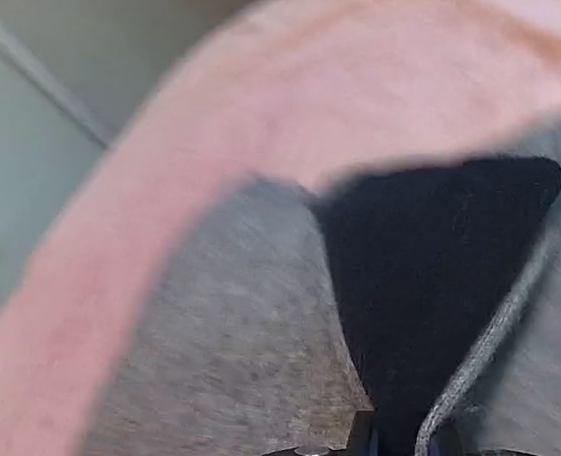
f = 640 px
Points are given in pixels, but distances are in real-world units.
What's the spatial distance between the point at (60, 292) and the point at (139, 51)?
801 mm

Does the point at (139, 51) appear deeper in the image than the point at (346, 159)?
yep

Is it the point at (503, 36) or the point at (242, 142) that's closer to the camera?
the point at (503, 36)

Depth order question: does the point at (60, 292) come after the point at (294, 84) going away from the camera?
yep

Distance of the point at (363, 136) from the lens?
398 mm

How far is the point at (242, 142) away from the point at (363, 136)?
172 mm

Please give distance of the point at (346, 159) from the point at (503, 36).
123 mm

